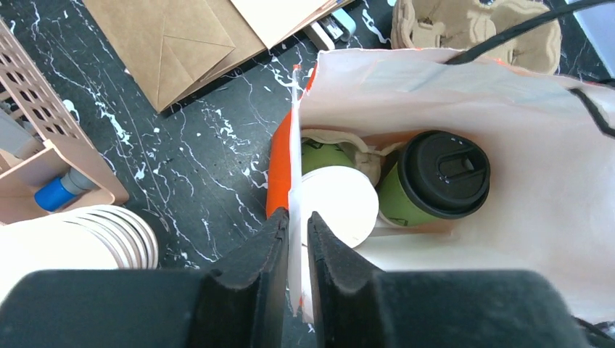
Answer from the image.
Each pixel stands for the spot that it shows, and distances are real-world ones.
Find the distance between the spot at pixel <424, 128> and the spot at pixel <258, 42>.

Estimated: 209 millimeters.

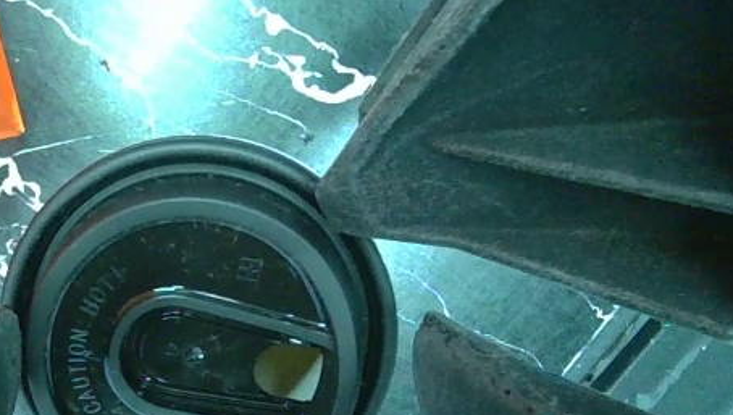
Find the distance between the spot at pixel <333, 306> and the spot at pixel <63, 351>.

Estimated: 56 millimeters.

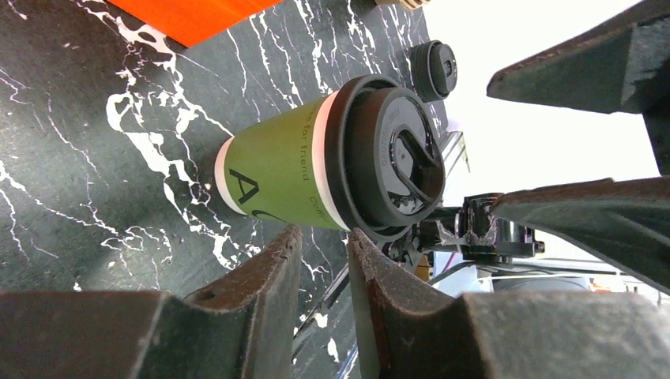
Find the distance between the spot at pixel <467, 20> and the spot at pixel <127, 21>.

Estimated: 558 millimeters.

